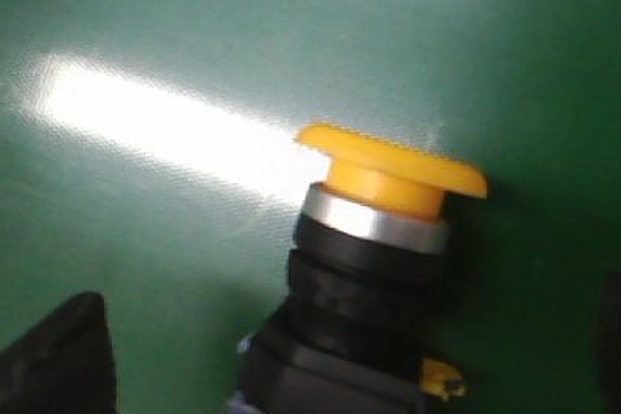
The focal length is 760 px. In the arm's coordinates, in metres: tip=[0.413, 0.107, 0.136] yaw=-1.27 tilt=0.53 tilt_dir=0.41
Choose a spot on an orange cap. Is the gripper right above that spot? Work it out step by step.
Orange cap: pixel (392, 168)
Going straight down, the gripper lands at: (373, 329)
Error right in the picture ≈ 0.004 m
Error up in the picture ≈ 0.029 m
Picture right, in the arm's axes = (cos(yaw), sin(yaw)) = (cos(-1.27), sin(-1.27)) = (0.296, -0.955)
Picture up, in the arm's axes = (-sin(yaw), cos(yaw)) = (0.955, 0.296)
Move = error right · picture right + error up · picture up = 0.004 · (0.296, -0.955) + 0.029 · (0.955, 0.296) = (0.029, 0.005) m
Goal = tip + move = (0.413, 0.107) + (0.029, 0.005) = (0.442, 0.112) m
Distance to move = √(0.029² + 0.005²) = 0.029 m
Lined up (within 0.02 m)? 0.029 ≥ 0.02, so no
